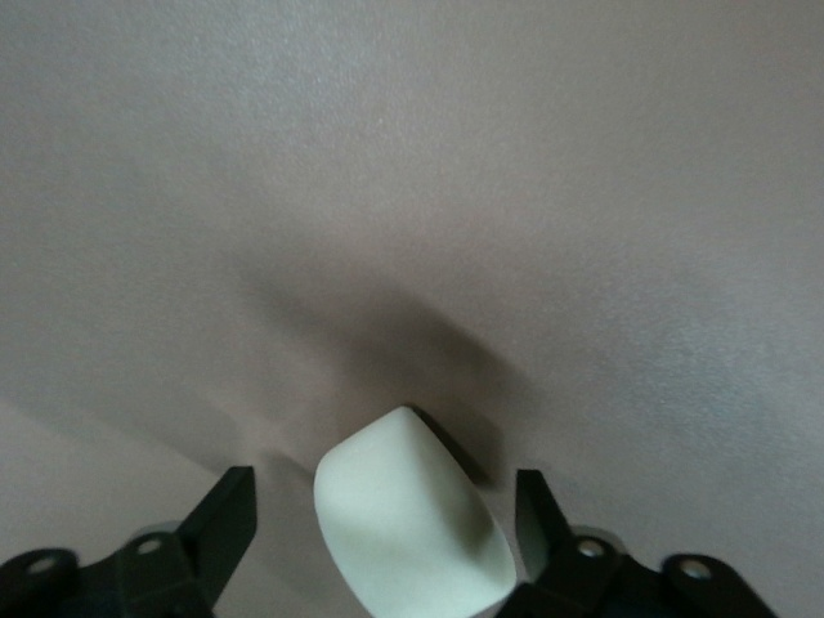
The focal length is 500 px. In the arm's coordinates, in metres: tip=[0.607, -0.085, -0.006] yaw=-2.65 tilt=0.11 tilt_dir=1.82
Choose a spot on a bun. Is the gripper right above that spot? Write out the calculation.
Bun: at (412, 536)
Going straight down, the gripper lands at: (384, 503)
Offset right in the picture ≈ 0.011 m
Offset up in the picture ≈ 0.009 m, after correcting for the viewing angle (in raw pixels, the point is below the landing spot)
Picture right, in the arm's axes = (cos(yaw), sin(yaw)) = (cos(-2.65), sin(-2.65)) = (-0.882, -0.472)
Picture up, in the arm's axes = (-sin(yaw), cos(yaw)) = (0.472, -0.882)
Move = offset right × picture right + offset up × picture up = 0.011 × (-0.882, -0.472) + 0.009 × (0.472, -0.882) = (-0.005, -0.013) m
Target = tip + move = (0.607, -0.085) + (-0.005, -0.013) = (0.602, -0.098) m
Distance to move = √((-0.005)² + (-0.013)²) = 0.014 m
Lined up (within 0.02 m)? 0.014 < 0.02, so yes
